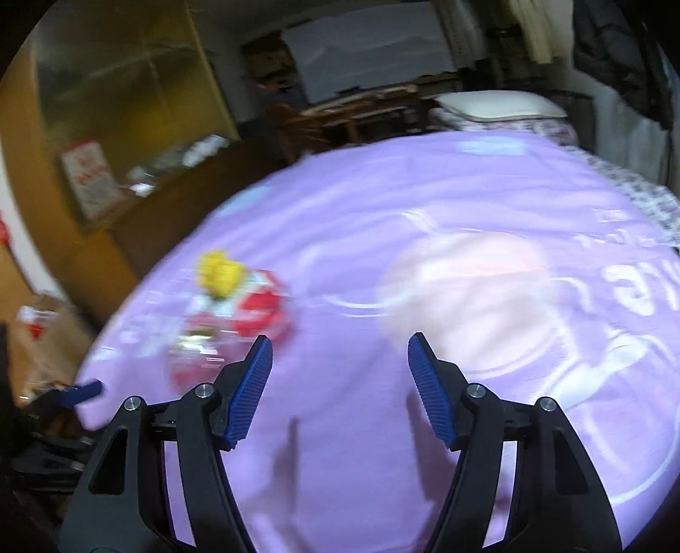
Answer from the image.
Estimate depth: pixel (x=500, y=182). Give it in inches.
11.6

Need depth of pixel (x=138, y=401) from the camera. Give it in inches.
2.3

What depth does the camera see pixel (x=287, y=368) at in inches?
7.2

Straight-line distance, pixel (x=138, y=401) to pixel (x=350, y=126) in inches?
47.5

